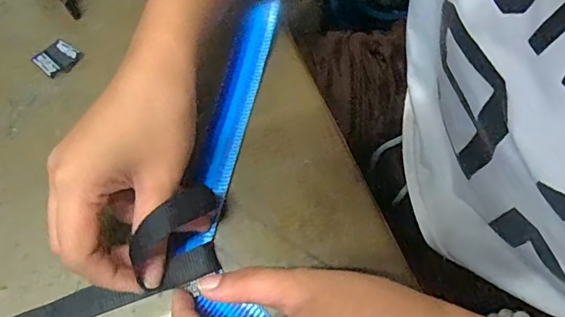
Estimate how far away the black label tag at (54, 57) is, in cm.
32.2
